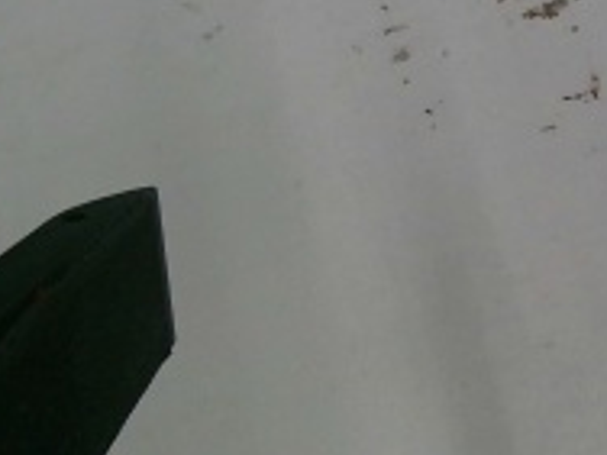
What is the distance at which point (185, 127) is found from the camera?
0.826 ft

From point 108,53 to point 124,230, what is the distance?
0.19 meters

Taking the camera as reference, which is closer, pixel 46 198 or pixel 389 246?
pixel 389 246

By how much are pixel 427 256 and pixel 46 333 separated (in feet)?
0.55

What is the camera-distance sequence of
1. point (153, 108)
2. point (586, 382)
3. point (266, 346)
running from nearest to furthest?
point (586, 382)
point (266, 346)
point (153, 108)

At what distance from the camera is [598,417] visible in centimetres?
21.0

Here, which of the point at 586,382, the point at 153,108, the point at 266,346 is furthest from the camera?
the point at 153,108

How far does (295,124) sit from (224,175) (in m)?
0.03

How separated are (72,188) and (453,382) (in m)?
0.14

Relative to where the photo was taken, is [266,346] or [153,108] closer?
[266,346]

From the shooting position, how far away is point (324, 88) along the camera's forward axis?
244 mm

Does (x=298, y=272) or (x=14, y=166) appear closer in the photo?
(x=298, y=272)

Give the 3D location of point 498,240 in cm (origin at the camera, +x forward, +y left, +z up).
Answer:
(22.4, -6.4, -0.4)

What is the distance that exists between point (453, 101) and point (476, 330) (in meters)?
0.08

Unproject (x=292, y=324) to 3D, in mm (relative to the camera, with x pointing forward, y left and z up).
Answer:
(233, 2, -31)

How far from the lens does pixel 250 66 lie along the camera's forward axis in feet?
0.82

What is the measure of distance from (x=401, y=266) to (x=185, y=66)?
0.342ft

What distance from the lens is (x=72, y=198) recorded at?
0.837 ft

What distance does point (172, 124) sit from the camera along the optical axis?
253mm

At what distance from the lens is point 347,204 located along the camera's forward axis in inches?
9.30

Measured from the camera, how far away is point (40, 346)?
0.240 ft

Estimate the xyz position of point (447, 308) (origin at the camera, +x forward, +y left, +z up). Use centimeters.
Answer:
(22.4, -4.7, -2.6)

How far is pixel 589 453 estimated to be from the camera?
0.21 m
